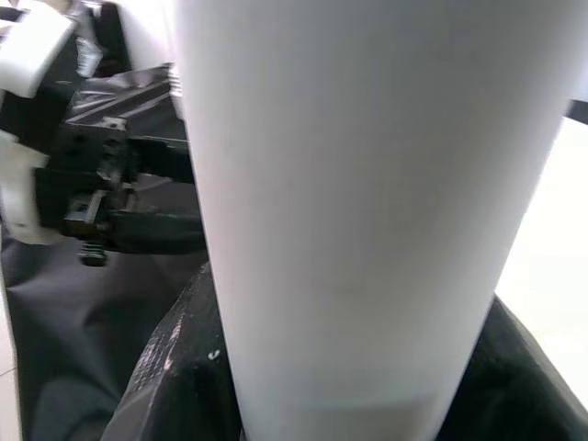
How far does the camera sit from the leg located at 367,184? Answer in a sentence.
The z-distance from the camera to the leg located at 367,184 is 47 mm.
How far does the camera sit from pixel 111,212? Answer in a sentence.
The z-distance from the camera to pixel 111,212 is 165 mm.
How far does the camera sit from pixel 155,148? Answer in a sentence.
The z-distance from the camera to pixel 155,148 is 201 mm.
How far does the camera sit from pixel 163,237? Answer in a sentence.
The z-distance from the camera to pixel 163,237 is 169 mm.
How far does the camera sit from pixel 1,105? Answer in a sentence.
The z-distance from the camera to pixel 1,105 is 128 mm.
